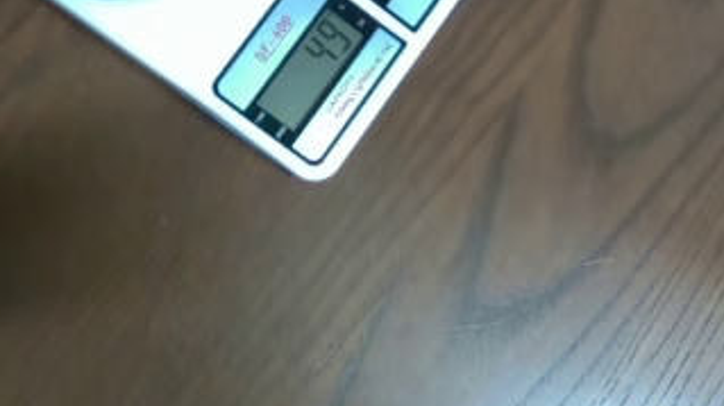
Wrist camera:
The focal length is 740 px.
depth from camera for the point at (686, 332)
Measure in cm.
About 33.4 centimetres from the camera.
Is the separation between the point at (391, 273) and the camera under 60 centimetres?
Yep.
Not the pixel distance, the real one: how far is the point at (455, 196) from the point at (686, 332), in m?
roughly 0.117 metres
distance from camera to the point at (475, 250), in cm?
I'd estimate 32.7 centimetres.
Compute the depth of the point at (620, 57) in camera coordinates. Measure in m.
Depth: 0.350 metres.
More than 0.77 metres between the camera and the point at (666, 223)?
Nope.
